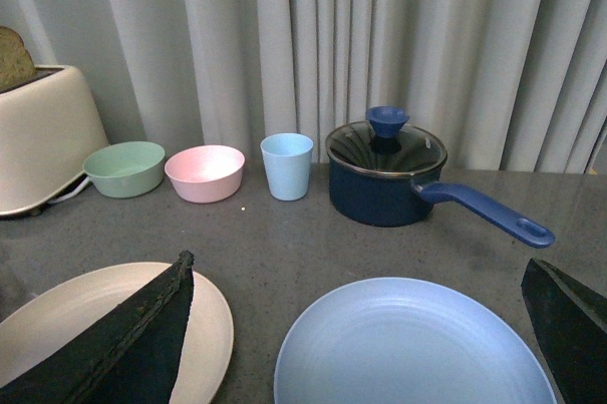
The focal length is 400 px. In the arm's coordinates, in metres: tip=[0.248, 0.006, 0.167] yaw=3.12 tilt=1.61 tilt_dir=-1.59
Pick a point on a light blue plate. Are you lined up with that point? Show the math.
Light blue plate: at (399, 347)
Spot straight below the gripper: below the image
Offset right in the image: about 0.059 m
Offset up in the image: about 0.184 m
Image right, in the arm's axes = (cos(yaw), sin(yaw)) = (cos(3.12), sin(3.12)) = (-1.000, 0.022)
Image up, in the arm's axes = (-sin(yaw), cos(yaw)) = (-0.022, -1.000)
Move = offset right * image right + offset up * image up = 0.059 * (-1.000, 0.022) + 0.184 * (-0.022, -1.000) = (-0.063, -0.183) m
Goal = tip + move = (0.248, 0.006) + (-0.063, -0.183) = (0.185, -0.177) m
Length of the move = sqrt((-0.063)^2 + (-0.183)^2) = 0.194 m
Lined up (within 0.02 m)? 0.194 >= 0.02, so no
